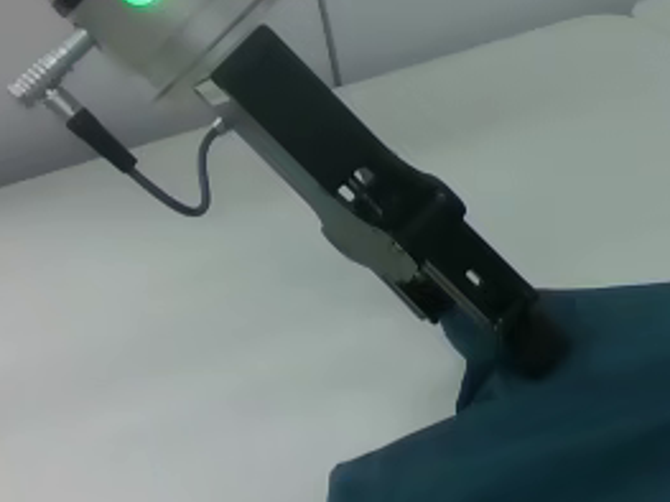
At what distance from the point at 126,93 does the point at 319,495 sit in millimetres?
406

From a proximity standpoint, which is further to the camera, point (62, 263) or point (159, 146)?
point (159, 146)

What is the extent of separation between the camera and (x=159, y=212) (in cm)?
79.0

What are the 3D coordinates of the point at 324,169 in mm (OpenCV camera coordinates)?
(-3, -27, 514)

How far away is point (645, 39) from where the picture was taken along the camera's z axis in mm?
880

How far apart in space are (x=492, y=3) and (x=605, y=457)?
1.570ft

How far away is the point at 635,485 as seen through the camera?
1.632 feet

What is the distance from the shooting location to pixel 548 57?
34.85 inches

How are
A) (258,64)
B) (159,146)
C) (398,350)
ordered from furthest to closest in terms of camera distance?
(159,146) > (398,350) > (258,64)

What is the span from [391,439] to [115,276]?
0.716 feet

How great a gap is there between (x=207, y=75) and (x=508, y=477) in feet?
0.541

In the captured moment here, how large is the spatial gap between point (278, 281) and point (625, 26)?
0.329 metres

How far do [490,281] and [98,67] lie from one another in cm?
40.0

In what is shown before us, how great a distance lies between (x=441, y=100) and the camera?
33.80 inches

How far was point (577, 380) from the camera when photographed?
1.812ft

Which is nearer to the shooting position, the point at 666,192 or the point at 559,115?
the point at 666,192

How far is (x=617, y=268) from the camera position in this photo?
2.089 feet

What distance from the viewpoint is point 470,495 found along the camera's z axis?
1.670 ft

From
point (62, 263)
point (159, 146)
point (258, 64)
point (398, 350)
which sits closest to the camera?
point (258, 64)

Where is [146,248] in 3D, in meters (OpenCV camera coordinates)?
(-0.090, -0.001, 0.753)

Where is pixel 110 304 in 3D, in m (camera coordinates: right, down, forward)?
(-0.099, 0.024, 0.705)

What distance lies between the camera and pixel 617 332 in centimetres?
58.9

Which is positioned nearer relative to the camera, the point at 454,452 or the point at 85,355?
the point at 454,452
